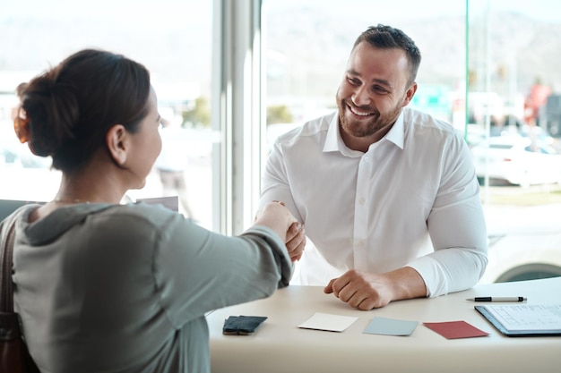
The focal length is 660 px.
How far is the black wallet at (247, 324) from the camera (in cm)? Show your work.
Edges: (225, 320), (265, 320)
Real size parallel to the image plane ≈ 10.8 cm
Size in the image = 265 − 225 = 40 px
Depth = focal length × real size ÷ size in the image = 660 × 10.8 ÷ 40 = 178.2 cm
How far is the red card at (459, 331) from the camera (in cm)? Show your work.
Edges: (423, 323), (488, 335)
Real size parallel to the image plane ≈ 17.3 cm
Size in the image = √((488 − 423)² + (335 − 323)²) = 66 px
Depth = focal length × real size ÷ size in the image = 660 × 17.3 ÷ 66 = 173.0 cm
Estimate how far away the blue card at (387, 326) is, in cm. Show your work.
Edges: (367, 324), (415, 328)
Real size parallel to the image plane ≈ 12.8 cm
Size in the image = √((415 − 367)² + (328 − 324)²) = 48 px
Depth = focal length × real size ÷ size in the image = 660 × 12.8 ÷ 48 = 176.0 cm
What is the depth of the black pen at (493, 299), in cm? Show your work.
Edges: (466, 299), (527, 299)
Real size parallel to the image plane ≈ 18.6 cm
Size in the image = 527 − 466 = 61 px
Depth = focal length × real size ÷ size in the image = 660 × 18.6 ÷ 61 = 201.2 cm
